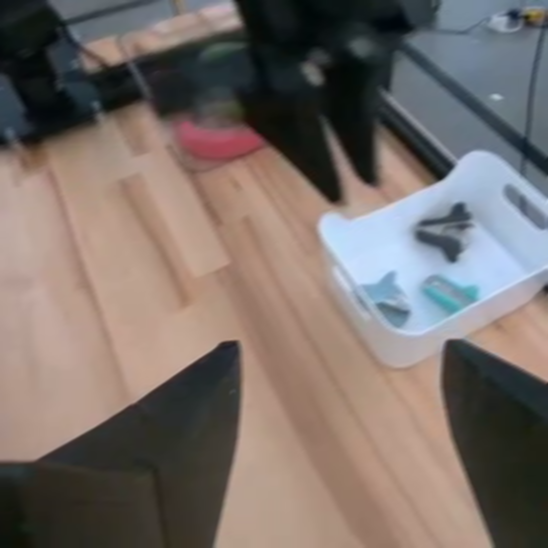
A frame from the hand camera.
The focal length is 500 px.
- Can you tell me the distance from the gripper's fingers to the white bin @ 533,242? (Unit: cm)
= 41.5
